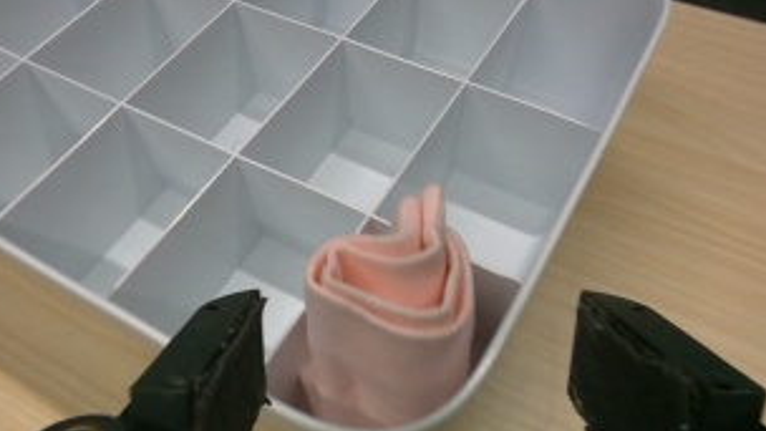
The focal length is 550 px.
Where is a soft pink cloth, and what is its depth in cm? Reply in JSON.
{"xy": [389, 283], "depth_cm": 14.8}
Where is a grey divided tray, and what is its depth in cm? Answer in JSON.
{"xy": [154, 137], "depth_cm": 23.7}
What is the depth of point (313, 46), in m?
0.261
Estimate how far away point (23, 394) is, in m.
0.231
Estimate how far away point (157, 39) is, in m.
0.307
